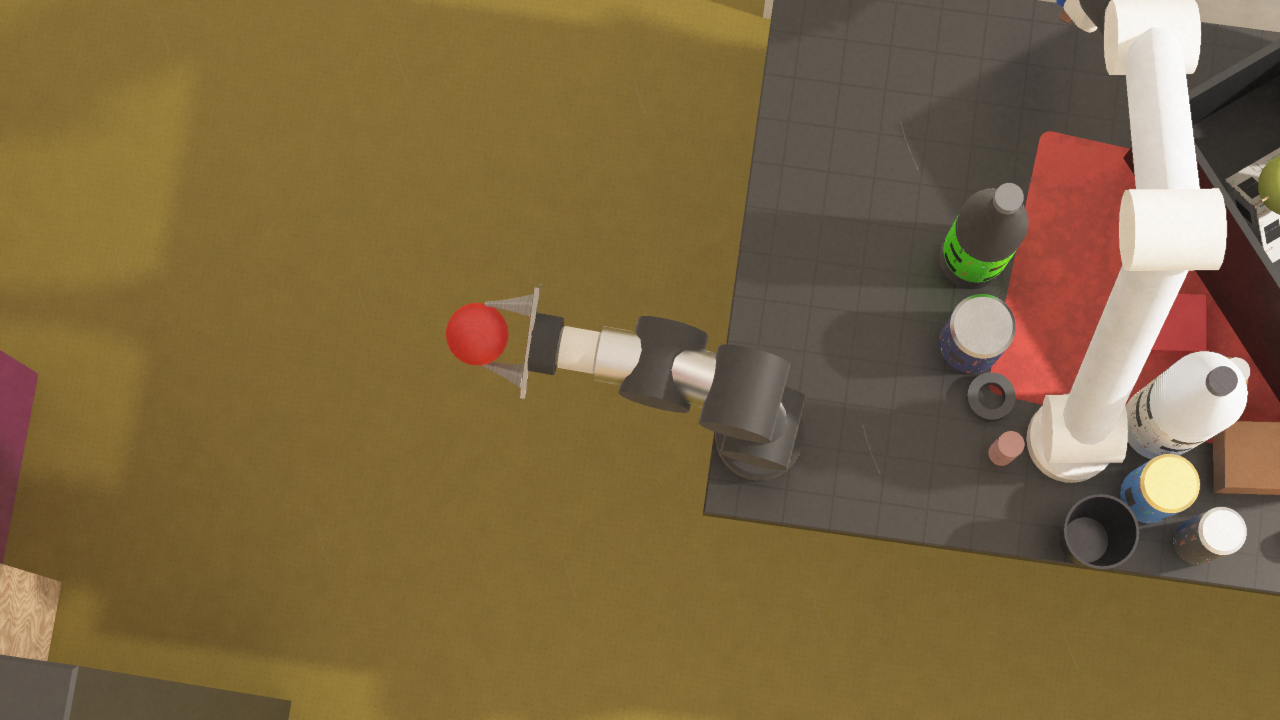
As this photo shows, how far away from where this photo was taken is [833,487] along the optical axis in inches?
106.50

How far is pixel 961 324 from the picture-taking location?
262.4cm

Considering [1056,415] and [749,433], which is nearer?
[749,433]

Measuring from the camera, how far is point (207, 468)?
333.1cm

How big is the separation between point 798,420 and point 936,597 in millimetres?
776

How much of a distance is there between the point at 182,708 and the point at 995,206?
1033mm

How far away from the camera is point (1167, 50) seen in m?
2.319

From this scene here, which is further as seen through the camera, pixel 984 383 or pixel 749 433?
pixel 984 383

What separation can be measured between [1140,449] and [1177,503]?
0.126 m

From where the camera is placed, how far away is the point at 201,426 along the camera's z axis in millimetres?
3341

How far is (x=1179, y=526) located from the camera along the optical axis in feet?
8.801

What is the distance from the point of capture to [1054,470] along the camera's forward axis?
2671 mm

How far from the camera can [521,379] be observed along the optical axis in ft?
8.195

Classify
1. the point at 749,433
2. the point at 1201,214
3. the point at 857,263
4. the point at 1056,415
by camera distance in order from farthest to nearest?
1. the point at 857,263
2. the point at 1056,415
3. the point at 749,433
4. the point at 1201,214

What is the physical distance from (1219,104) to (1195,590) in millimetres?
847

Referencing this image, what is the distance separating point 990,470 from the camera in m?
2.707

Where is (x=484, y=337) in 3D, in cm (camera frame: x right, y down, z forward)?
(-16.4, -2.4, 245.9)

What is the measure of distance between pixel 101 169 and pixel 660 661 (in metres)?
1.085

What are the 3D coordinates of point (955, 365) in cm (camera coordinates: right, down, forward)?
(36.6, 0.6, 270.7)

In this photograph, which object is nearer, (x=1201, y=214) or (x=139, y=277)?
(x=1201, y=214)

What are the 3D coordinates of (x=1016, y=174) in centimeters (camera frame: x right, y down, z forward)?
(44.7, -22.0, 276.7)

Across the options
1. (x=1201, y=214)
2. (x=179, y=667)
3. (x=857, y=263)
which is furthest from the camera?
(x=179, y=667)

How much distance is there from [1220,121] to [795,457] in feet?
2.145
